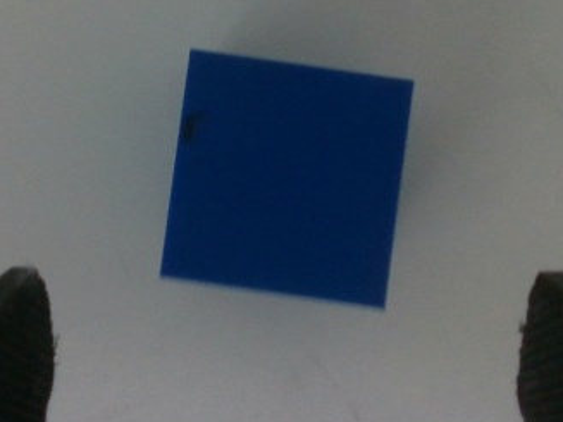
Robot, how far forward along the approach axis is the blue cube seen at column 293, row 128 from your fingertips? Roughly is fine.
0.06 metres
